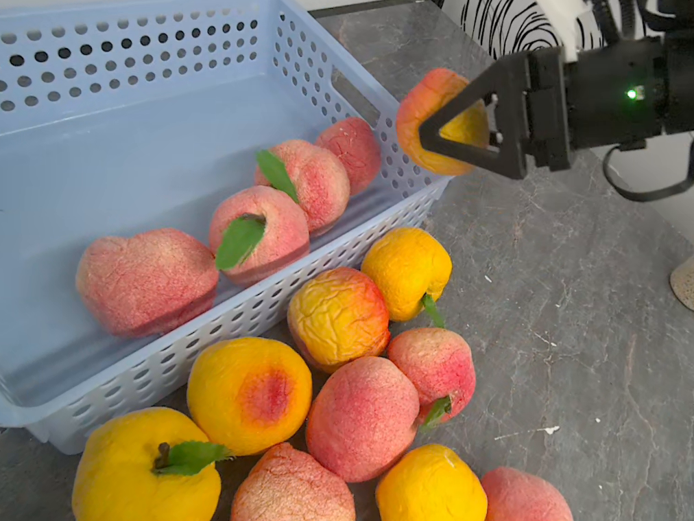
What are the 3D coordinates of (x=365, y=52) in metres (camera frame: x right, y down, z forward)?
(0.031, -0.248, 0.622)

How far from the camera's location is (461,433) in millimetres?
352

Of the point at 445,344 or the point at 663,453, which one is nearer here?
the point at 445,344

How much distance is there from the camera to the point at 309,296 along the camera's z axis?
0.32 metres

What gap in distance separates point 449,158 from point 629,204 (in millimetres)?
396

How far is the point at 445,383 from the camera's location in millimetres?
304

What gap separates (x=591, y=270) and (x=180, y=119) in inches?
17.55

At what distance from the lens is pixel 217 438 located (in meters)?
0.28

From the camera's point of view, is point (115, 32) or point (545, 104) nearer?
point (545, 104)

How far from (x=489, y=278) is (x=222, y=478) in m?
0.29

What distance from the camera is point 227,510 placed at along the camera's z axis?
29.7cm

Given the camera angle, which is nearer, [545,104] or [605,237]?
[545,104]

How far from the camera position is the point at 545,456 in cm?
35.2

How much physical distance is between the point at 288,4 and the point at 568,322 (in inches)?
15.73

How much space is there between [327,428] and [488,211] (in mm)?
319

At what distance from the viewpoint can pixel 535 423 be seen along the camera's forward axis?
1.206 ft

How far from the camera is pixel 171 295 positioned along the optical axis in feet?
1.01

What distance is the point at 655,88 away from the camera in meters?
0.24

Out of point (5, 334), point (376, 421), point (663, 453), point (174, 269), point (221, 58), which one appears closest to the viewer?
point (376, 421)

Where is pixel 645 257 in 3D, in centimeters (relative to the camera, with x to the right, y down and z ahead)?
(38.7, -0.6, 53.2)

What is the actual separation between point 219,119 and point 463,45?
41.2 centimetres

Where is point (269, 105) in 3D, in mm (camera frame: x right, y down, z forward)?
(-72, -145, 511)

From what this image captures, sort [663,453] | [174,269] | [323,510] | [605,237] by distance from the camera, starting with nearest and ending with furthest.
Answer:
[323,510] → [174,269] → [663,453] → [605,237]
